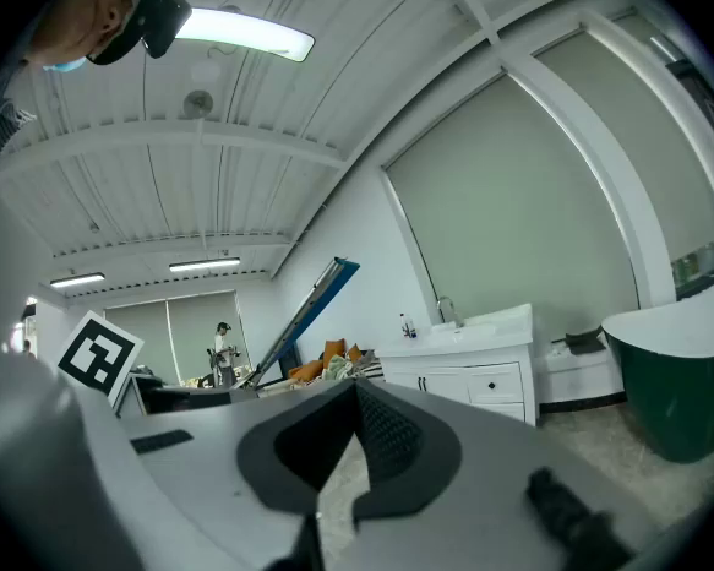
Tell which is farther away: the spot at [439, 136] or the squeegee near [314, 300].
The spot at [439, 136]
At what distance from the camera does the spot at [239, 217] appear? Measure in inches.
About 94.6 inches
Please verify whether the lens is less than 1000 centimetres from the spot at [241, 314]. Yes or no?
Yes
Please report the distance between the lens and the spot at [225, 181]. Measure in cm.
About 171.6 centimetres
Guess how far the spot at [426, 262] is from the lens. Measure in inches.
About 66.8 inches
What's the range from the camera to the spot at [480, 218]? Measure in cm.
About 127.0 centimetres
